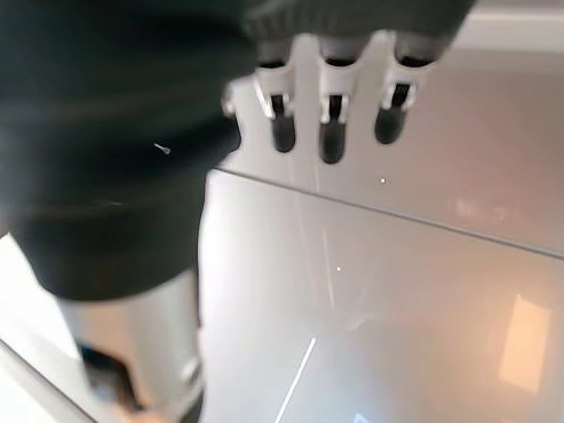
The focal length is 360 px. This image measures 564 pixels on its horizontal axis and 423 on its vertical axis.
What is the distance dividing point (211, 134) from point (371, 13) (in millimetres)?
38

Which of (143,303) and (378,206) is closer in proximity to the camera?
(143,303)

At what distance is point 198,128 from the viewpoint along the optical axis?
6.5 cm

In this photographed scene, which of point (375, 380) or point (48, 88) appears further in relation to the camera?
point (375, 380)

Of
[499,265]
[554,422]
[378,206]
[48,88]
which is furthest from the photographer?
[378,206]

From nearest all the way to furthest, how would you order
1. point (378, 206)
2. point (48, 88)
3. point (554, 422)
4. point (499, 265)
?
point (48, 88), point (554, 422), point (499, 265), point (378, 206)

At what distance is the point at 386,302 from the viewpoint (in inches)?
17.74

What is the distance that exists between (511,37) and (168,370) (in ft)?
2.862

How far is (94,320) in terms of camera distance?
0.216 ft

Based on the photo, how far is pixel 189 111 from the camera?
0.203 ft

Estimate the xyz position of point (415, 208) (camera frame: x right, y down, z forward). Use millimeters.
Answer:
(199, -4, 537)

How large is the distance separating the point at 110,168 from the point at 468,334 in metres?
0.446

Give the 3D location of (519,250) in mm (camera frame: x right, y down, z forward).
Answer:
(302, 51, 457)

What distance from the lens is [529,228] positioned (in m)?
0.475

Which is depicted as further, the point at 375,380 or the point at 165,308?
the point at 375,380

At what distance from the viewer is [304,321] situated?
0.459 metres

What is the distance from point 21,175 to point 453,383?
43.2 cm

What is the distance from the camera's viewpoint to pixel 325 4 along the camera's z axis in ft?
0.219

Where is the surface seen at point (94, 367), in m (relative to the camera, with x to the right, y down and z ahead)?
(-0.037, 0.031, 0.069)

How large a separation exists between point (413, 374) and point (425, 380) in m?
0.012

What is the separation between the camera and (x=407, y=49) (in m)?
0.125

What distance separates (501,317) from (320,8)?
450 mm

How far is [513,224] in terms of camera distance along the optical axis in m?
0.483
